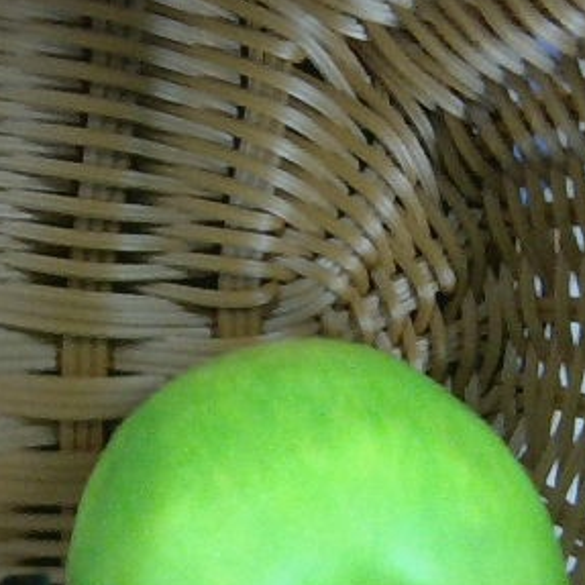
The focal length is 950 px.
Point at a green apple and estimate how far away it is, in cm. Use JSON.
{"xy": [318, 557], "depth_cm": 12.9}
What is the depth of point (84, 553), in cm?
14.5
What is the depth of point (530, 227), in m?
0.188
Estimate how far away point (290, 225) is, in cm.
18.1
